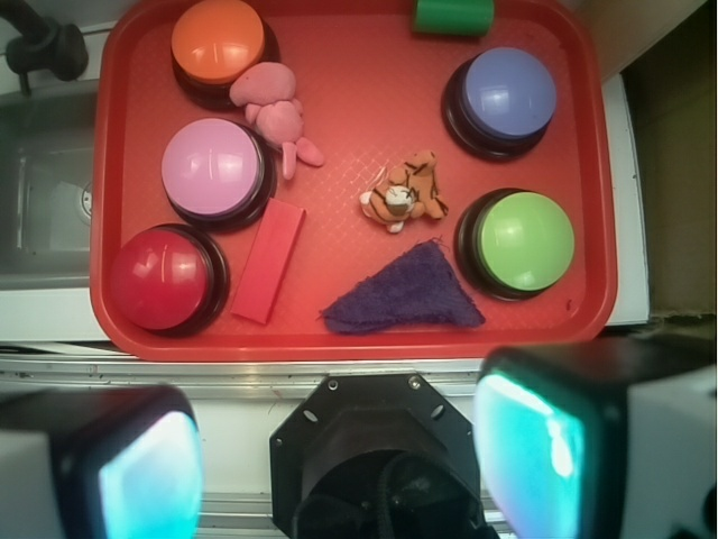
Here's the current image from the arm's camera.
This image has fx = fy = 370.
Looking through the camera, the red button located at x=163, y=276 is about 25.1 cm away.
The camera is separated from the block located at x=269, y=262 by 27.5 cm.
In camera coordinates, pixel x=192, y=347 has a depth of 27.2 cm.
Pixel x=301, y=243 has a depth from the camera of 29.0 cm.
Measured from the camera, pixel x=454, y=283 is 27.6 cm away.
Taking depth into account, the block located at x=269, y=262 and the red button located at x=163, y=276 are 7.4 cm apart.
